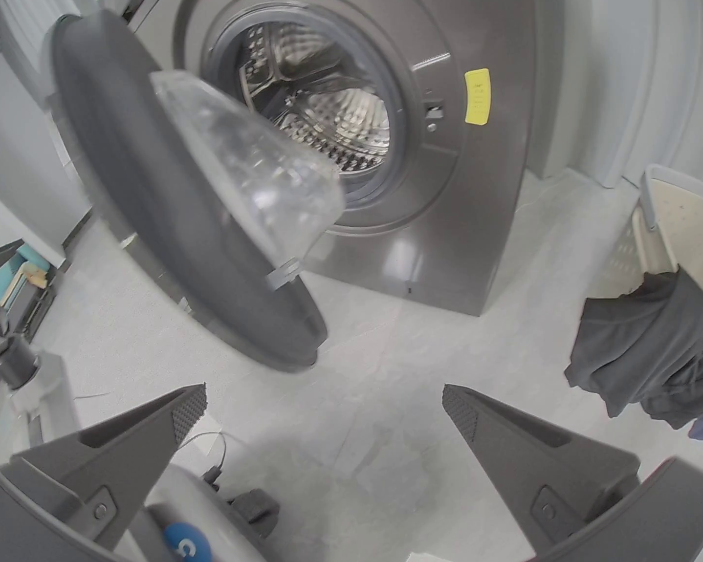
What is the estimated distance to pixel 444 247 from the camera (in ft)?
1.299

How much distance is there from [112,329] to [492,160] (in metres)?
1.491

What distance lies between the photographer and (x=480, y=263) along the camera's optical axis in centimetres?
39.1

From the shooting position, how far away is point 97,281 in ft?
4.011

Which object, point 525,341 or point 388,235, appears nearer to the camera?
point 388,235

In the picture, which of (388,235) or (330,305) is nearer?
(388,235)

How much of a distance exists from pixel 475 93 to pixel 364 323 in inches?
21.00

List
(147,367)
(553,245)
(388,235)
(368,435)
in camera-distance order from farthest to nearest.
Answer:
1. (147,367)
2. (553,245)
3. (368,435)
4. (388,235)

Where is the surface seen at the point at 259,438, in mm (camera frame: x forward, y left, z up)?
(535, 209, -382)

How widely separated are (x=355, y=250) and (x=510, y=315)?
0.387 m

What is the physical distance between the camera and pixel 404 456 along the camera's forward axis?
0.455 m

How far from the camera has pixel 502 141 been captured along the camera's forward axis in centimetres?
21.8

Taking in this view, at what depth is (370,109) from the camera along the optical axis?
20.42 inches

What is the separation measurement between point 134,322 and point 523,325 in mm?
1386

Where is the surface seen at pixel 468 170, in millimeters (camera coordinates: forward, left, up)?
(266, -136, 123)

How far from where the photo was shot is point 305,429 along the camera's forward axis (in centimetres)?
52.7

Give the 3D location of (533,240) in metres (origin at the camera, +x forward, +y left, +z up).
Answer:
(0.623, -0.501, 0.102)

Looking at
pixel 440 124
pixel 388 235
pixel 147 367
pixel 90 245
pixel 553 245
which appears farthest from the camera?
pixel 90 245

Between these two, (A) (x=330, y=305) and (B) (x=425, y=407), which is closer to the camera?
(B) (x=425, y=407)

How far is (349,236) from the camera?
1.599 feet

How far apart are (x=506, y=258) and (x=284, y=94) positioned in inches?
28.16

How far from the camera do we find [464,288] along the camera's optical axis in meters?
0.469

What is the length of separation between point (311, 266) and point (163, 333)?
2.118ft
